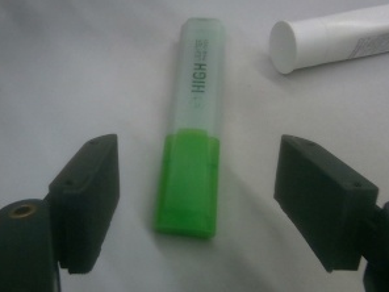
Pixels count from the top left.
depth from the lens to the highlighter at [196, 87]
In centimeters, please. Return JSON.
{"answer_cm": 13.5}

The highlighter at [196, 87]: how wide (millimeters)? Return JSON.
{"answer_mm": 21}

